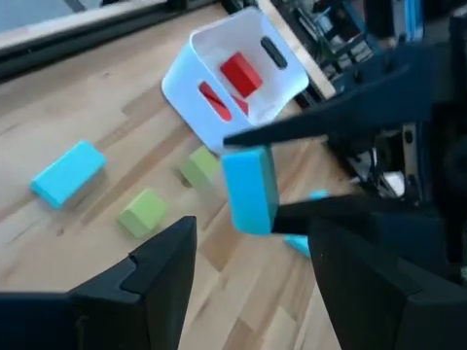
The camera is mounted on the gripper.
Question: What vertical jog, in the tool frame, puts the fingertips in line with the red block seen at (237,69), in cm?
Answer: up by 4.8 cm

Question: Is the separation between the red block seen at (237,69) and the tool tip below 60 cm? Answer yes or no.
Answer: yes

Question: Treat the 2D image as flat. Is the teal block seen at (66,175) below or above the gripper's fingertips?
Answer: above

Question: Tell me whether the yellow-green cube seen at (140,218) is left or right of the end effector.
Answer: left

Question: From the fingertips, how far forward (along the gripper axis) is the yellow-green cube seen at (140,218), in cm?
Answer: about 14.7 cm

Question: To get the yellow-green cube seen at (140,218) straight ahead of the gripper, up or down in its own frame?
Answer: down

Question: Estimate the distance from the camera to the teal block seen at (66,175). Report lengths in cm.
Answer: about 25.8 cm

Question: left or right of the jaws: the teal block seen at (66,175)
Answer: left

